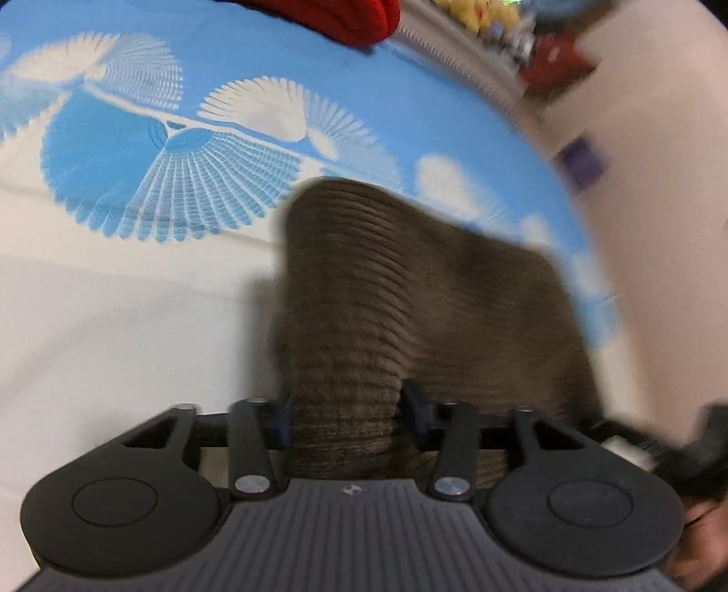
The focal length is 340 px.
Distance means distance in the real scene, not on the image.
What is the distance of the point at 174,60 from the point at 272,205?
0.262m

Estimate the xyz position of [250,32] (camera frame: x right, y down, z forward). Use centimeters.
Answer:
(-17.6, -45.5, 40.5)

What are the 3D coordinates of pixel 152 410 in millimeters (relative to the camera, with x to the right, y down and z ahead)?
(-128, 65, 176)

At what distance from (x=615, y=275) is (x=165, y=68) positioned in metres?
1.560

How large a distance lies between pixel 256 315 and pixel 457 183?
437 millimetres

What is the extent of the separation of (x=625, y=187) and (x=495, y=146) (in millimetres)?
862

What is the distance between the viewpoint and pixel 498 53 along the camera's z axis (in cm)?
109.3

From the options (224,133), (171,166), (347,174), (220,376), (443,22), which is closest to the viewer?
(220,376)

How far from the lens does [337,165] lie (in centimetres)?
37.0

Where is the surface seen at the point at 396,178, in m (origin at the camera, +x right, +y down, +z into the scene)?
(0.054, -0.169, 0.427)

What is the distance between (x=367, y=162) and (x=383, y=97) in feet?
0.773

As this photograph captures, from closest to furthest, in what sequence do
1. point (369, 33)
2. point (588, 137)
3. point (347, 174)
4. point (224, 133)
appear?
point (224, 133) < point (347, 174) < point (369, 33) < point (588, 137)

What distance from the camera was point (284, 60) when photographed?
0.415 meters

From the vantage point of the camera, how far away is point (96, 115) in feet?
0.697

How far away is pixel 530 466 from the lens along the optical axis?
0.205 feet

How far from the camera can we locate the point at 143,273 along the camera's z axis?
20.4 cm

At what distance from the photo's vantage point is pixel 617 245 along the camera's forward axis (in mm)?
1109

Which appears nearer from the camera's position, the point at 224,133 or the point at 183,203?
the point at 183,203

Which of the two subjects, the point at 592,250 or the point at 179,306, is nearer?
the point at 179,306

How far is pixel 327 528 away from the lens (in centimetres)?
5.1

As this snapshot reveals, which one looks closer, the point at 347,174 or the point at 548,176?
the point at 347,174

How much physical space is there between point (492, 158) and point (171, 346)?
0.786m

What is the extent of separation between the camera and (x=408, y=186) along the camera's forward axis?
436mm
